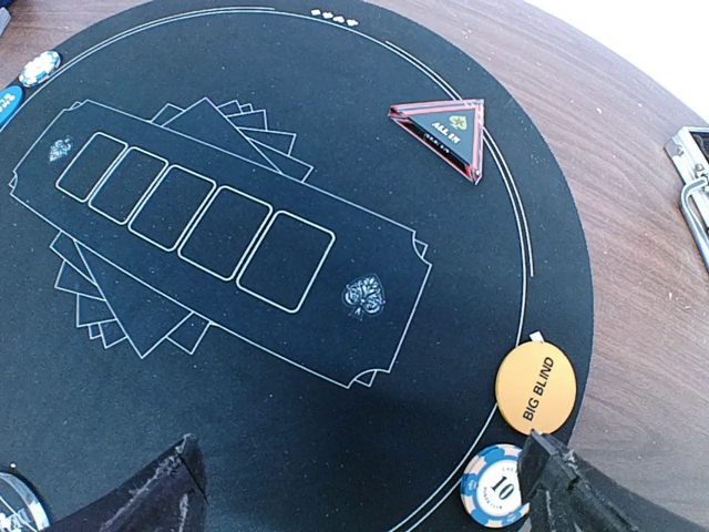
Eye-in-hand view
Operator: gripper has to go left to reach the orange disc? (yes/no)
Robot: No.
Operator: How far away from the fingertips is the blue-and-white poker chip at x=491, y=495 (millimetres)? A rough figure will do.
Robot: Around 93 millimeters.
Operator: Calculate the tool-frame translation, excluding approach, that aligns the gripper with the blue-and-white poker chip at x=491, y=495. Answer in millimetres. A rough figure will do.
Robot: Right 58 millimeters, down 67 millimeters.
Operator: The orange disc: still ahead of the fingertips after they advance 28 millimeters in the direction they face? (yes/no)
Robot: Yes.
